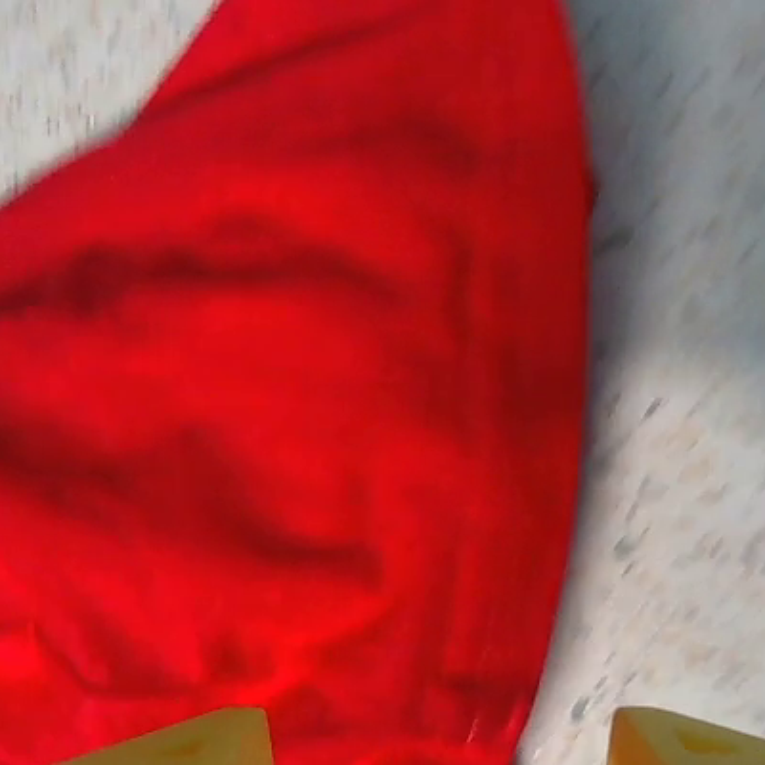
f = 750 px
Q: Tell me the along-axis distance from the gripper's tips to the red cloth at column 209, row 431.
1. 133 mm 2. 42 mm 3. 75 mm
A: 3. 75 mm
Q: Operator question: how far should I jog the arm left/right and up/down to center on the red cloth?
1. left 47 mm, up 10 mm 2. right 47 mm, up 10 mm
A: 1. left 47 mm, up 10 mm
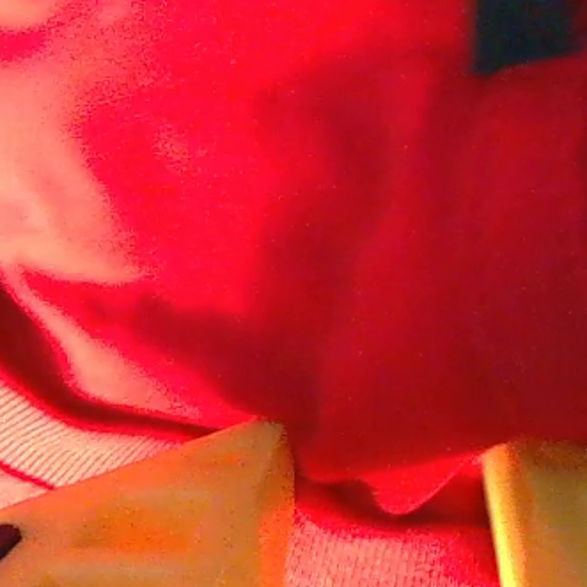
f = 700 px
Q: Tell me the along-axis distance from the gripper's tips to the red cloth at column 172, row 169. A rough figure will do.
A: 7 mm.
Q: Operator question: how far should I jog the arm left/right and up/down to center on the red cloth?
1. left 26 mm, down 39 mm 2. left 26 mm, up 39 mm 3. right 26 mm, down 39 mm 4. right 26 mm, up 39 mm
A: 2. left 26 mm, up 39 mm
